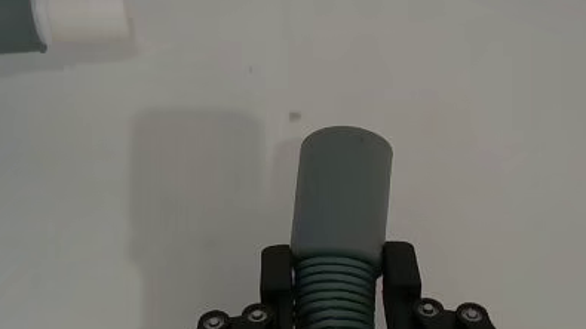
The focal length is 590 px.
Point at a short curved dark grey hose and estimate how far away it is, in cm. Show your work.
Position in the image: (340, 206)
Edges: (295, 255), (380, 260)
Size in pixels = √((380 − 295)² + (260 − 255)²) = 85 px
True size ≈ 2.4 cm
Distance = focal length × true size / size in pixels = 590 × 2.4 / 85 = 16.7 cm
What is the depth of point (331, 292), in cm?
15.4
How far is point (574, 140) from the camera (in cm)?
21.7
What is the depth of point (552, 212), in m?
0.20
